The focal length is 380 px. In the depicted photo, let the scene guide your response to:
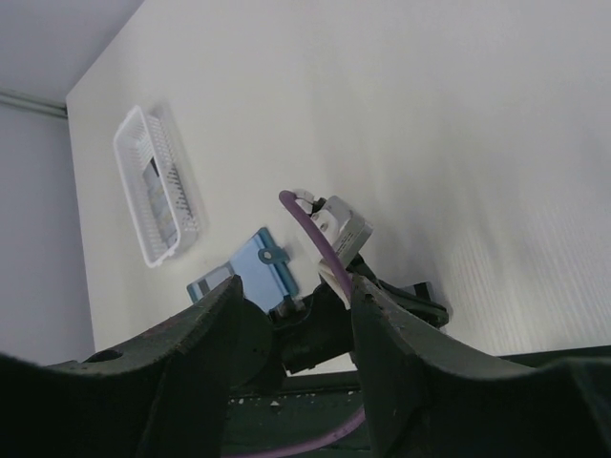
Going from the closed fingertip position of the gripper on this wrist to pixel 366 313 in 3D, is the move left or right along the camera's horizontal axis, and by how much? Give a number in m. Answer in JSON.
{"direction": "right", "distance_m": 0.022}

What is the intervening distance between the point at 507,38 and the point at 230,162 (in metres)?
0.37

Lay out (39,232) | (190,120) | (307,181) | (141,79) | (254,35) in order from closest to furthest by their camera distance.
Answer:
(307,181)
(254,35)
(190,120)
(141,79)
(39,232)

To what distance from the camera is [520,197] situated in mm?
324

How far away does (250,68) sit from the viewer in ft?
1.73

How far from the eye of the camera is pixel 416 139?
1.248ft

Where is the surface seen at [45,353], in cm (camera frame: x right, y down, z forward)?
(-55.3, 25.8, 78.5)

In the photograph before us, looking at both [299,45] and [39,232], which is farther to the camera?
[39,232]

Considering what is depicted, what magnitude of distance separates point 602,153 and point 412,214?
160 mm

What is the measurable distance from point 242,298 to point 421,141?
0.977 ft

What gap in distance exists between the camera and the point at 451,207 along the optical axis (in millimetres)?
359

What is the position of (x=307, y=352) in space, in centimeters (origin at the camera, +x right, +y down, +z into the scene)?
(0.2, 9.4, 29.2)

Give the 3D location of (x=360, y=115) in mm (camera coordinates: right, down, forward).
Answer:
(62, -131, 421)

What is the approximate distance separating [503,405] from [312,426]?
45.8 centimetres

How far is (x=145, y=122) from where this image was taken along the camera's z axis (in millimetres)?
624

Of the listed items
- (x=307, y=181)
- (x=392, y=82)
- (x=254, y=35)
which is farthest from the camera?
(x=254, y=35)

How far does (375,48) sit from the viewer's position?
0.41 m

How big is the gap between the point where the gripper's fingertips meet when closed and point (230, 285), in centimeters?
3.1

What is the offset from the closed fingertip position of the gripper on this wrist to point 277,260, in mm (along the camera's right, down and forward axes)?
(-31, 14, 312)

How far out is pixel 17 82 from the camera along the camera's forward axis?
0.84 m

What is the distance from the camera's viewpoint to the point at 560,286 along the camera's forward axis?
30.5cm

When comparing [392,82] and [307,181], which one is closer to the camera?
[392,82]

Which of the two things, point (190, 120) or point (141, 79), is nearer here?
point (190, 120)

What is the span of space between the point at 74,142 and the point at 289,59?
65.5 cm

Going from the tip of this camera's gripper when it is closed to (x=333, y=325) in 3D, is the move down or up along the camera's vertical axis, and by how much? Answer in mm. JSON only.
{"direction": "down", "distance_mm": 53}

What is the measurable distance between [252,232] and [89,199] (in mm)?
512

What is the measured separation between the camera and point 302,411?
0.46 meters
